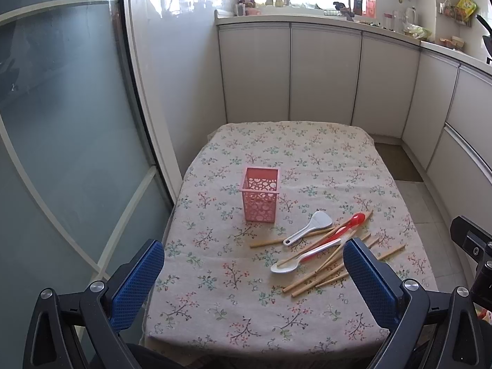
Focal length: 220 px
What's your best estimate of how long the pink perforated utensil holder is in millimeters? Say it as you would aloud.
One hundred twenty millimetres
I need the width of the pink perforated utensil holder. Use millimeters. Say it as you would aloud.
Seventy millimetres
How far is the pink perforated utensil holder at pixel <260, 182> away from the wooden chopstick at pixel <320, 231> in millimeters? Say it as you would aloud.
One hundred seventy-six millimetres
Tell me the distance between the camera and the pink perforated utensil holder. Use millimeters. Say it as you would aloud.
Four hundred ninety-four millimetres
